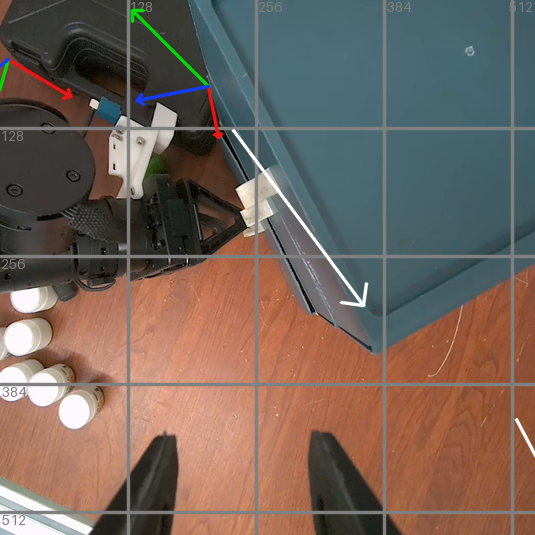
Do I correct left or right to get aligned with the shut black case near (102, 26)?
Left.
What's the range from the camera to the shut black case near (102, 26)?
Roughly 12.8 inches.
